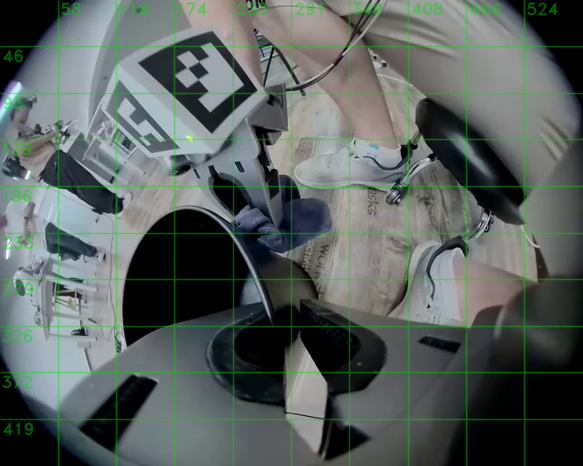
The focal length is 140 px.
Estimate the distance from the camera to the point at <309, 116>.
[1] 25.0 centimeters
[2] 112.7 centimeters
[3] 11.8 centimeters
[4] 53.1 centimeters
4
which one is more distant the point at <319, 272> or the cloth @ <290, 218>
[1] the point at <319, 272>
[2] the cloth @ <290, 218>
1
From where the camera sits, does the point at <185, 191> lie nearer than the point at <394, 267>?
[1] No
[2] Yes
1
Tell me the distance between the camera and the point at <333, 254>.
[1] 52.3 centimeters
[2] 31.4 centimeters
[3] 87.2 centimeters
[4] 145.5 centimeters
2
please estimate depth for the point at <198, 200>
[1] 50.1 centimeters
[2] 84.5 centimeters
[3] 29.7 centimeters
1
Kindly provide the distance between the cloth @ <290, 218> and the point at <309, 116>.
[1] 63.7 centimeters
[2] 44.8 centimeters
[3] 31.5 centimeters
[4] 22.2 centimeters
1
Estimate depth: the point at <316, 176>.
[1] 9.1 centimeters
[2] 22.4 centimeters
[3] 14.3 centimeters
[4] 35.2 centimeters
4
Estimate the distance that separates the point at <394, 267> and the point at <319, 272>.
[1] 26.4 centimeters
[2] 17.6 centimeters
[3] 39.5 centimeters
2
